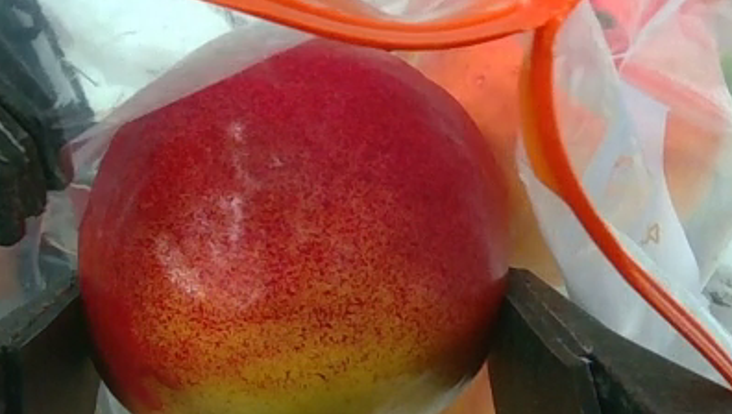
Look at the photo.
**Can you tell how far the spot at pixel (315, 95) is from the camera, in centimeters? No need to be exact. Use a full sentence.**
Relative to the camera, the spot at pixel (315, 95) sits at a depth of 11cm.

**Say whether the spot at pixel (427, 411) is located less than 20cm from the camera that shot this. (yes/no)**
yes

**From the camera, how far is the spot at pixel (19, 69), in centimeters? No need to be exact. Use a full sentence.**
The distance from the camera to the spot at pixel (19, 69) is 8cm.

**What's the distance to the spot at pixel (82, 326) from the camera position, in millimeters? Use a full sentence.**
The distance from the camera to the spot at pixel (82, 326) is 125mm.

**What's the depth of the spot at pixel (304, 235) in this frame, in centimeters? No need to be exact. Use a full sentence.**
The spot at pixel (304, 235) appears at a camera distance of 11cm.

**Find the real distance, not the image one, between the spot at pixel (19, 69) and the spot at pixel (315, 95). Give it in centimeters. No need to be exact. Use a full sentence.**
The estimated distance from the spot at pixel (315, 95) to the spot at pixel (19, 69) is 4cm.

